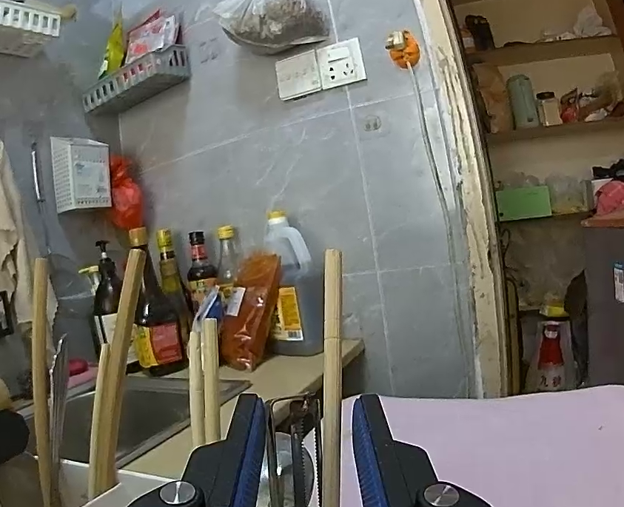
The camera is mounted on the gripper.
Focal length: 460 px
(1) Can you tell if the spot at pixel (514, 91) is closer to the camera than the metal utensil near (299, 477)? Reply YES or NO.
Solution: NO
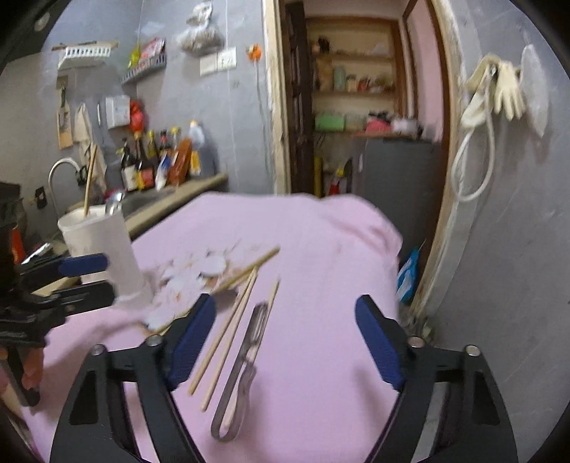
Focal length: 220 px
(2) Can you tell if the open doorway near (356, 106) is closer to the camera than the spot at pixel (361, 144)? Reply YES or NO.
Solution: NO
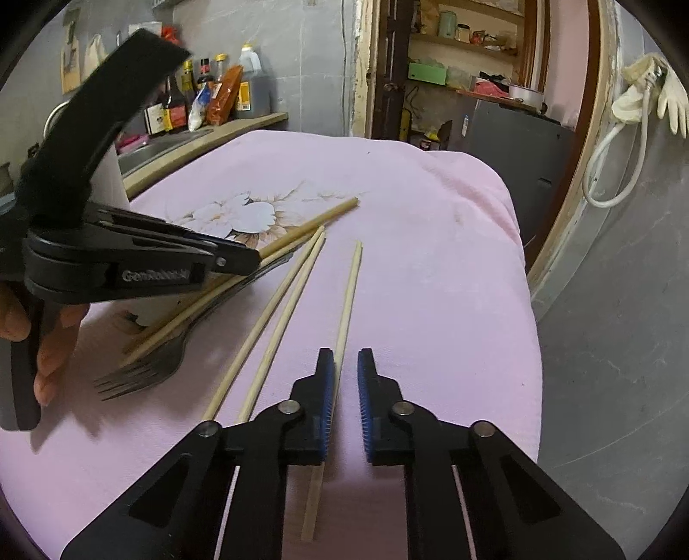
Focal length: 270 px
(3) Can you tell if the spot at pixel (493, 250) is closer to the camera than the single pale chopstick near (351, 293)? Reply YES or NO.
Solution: NO
